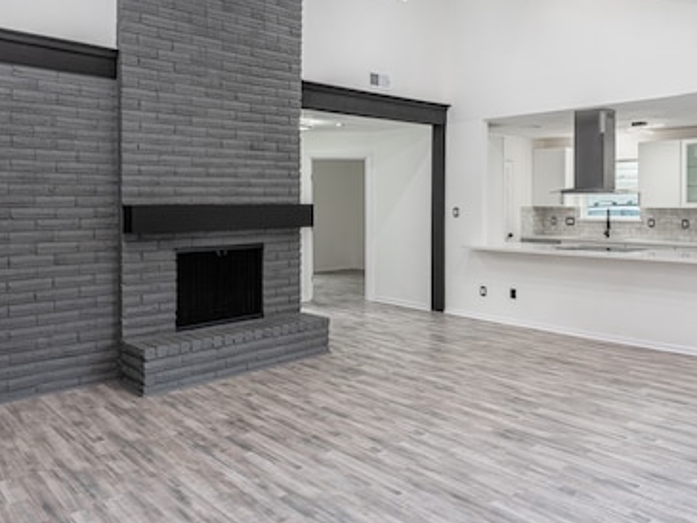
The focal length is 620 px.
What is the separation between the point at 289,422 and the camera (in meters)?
3.93

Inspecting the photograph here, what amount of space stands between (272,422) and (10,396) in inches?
74.1

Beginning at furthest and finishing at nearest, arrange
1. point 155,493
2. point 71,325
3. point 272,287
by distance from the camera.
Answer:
point 272,287
point 71,325
point 155,493

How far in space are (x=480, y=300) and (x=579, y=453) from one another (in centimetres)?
391

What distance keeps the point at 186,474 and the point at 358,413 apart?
129 centimetres

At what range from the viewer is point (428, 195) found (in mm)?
7766

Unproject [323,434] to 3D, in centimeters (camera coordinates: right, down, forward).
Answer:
(-15, 102, 374)

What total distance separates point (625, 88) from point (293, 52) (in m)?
3.17

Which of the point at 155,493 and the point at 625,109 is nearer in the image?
the point at 155,493

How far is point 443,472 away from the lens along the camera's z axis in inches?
128

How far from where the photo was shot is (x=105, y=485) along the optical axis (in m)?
3.03

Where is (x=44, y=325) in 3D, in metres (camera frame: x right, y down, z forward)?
(-2.17, 0.45, 4.36)

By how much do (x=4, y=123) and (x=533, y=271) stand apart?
529 centimetres

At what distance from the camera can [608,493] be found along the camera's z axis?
3062 mm

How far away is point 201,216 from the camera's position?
4.89 metres

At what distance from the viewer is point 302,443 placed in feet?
11.8

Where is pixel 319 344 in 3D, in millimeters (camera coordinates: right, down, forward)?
(-265, 737, 5613)

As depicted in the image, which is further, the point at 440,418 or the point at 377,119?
the point at 377,119

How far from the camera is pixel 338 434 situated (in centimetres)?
374

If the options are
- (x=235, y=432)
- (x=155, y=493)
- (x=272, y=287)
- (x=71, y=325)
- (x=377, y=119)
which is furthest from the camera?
(x=377, y=119)

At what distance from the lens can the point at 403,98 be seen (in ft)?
22.6

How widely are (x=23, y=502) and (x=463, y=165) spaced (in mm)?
5846
